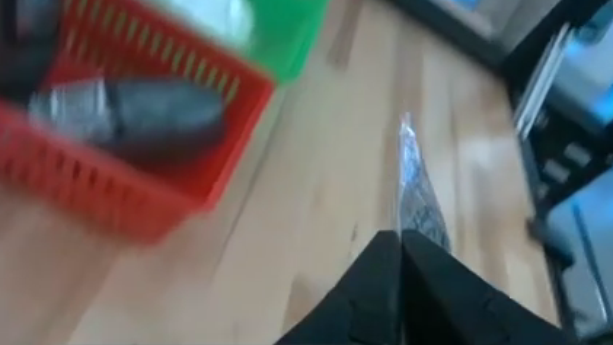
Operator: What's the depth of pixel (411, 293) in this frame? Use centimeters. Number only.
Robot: 8.5
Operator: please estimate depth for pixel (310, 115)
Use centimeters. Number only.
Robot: 37.6
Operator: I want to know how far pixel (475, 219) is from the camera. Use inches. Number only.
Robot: 15.7
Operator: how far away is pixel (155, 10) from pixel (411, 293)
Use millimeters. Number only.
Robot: 235
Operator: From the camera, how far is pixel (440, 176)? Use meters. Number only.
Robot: 0.412
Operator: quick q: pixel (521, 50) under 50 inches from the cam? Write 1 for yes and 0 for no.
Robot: 1
